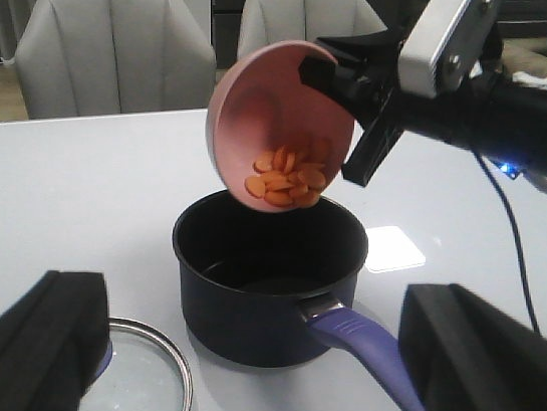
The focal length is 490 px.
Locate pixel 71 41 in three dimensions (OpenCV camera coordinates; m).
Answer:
(-0.457, -0.370, 1.108)

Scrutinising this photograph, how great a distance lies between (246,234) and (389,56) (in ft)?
0.80

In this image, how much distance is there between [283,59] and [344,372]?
25.8cm

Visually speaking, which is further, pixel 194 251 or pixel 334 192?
pixel 334 192

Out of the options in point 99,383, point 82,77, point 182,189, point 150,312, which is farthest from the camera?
point 82,77

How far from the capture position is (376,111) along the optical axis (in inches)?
14.03

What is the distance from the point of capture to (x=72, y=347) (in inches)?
3.43

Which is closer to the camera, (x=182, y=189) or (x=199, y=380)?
(x=199, y=380)

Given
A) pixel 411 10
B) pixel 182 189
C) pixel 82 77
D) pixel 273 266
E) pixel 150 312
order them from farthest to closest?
pixel 82 77 → pixel 182 189 → pixel 273 266 → pixel 150 312 → pixel 411 10

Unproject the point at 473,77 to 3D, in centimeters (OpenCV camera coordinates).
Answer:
(12.9, -8.2, 32.4)

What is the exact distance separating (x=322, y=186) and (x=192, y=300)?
0.468 ft

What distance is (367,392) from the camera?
403 millimetres

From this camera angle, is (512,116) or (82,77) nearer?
(512,116)

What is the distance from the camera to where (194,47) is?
115.8cm

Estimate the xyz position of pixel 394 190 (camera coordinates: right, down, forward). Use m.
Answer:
(0.167, -0.021, 0.688)

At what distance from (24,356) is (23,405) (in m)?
0.01

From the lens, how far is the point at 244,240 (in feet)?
1.73

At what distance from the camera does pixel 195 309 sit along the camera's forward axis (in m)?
0.41

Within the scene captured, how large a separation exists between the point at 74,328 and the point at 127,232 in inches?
19.80

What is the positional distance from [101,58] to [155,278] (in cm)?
83.0

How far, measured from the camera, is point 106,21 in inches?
45.37

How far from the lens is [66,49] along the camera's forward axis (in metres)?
1.10

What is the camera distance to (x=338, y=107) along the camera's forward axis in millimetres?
403
